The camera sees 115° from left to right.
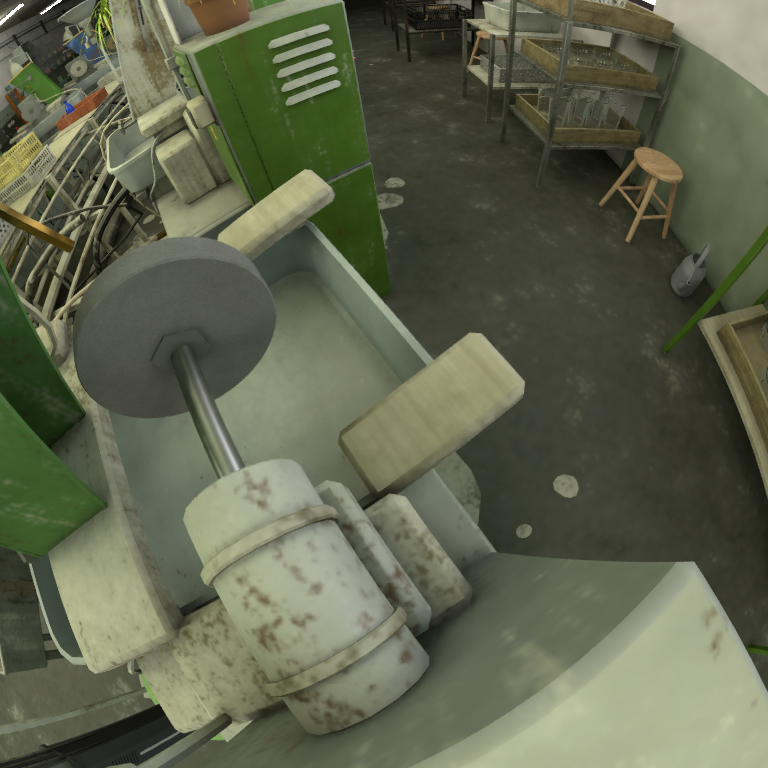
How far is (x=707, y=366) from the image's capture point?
4.597 ft

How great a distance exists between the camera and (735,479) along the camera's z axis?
1174 mm

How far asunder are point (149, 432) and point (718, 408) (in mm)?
2145

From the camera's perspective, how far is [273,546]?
0.781 ft

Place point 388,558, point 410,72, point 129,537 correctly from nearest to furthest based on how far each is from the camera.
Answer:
1. point 388,558
2. point 129,537
3. point 410,72

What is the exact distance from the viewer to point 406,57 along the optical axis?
304.8 centimetres

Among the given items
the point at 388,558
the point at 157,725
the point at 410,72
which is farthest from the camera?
the point at 410,72

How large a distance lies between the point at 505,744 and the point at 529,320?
65.50 inches

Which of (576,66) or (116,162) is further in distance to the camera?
(576,66)

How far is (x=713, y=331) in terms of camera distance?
45.46 inches

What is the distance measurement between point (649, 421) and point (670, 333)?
1.667 feet

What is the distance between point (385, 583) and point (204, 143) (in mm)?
1286

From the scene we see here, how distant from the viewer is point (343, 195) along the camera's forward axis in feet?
3.705

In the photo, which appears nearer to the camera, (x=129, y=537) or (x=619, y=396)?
(x=129, y=537)

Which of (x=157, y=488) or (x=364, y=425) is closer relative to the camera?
(x=364, y=425)

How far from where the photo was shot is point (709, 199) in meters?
1.364

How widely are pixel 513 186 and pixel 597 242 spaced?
0.600 meters

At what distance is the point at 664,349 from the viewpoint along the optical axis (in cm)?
144.8

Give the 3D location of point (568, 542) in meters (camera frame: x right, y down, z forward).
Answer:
(0.676, 0.580, 1.212)

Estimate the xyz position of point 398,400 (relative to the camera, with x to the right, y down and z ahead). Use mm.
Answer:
(17, 19, 445)

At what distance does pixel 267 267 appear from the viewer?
0.749m

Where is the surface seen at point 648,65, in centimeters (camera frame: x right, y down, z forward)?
(154.7, -186.3, 129.7)

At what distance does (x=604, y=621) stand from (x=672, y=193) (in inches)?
89.35
